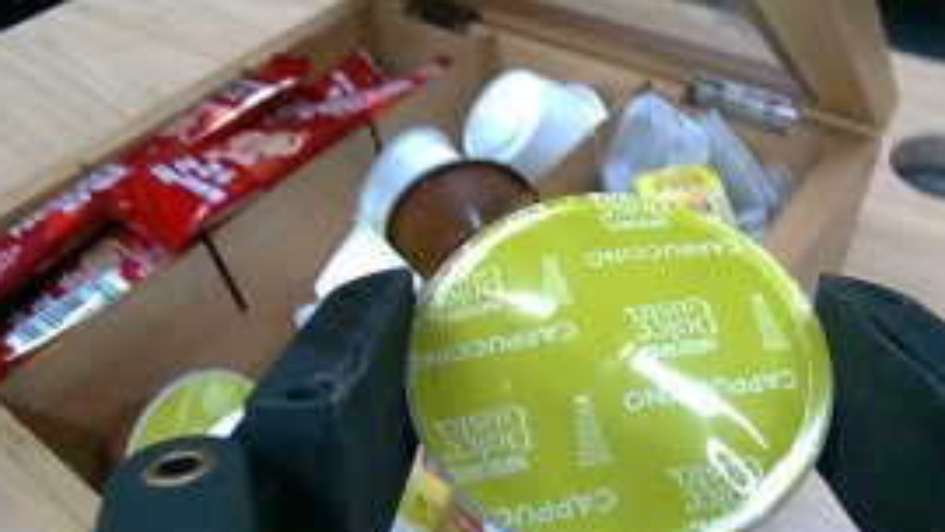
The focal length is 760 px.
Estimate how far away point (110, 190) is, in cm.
23.9
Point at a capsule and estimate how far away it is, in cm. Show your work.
Position in the image: (617, 376)
Edges: (477, 237), (759, 519)
Apparent size = √((759 − 477)² + (519 − 237)²) = 399 px
Actual size ≈ 4.7 cm
Depth = focal length × actual size ÷ apparent size = 760 × 4.7 ÷ 399 = 9.0 cm
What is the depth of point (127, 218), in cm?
22.7
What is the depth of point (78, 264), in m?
0.246
